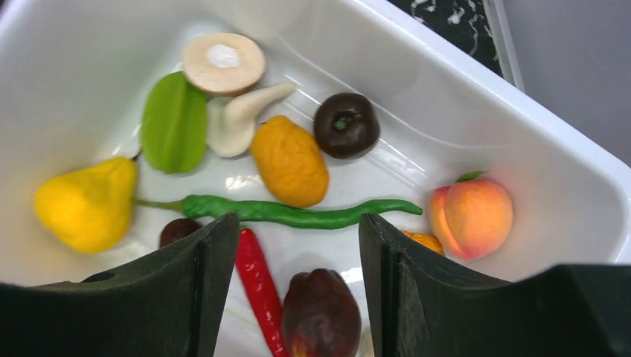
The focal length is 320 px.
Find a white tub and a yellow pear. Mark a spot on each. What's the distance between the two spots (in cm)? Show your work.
White tub: at (88, 51), depth: about 24.0 cm
Yellow pear: at (84, 204), depth: about 25.8 cm
Gap in the image plane: about 11.8 cm
Depth gap = 25.8 - 24.0 = 1.8 cm
Total distance = sqrt(gap in the image plane^2 + depth gap^2) = sqrt(11.8^2 + 1.8^2) = 11.9 cm
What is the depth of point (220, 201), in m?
0.31
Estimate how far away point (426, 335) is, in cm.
6.5
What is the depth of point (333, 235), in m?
0.34
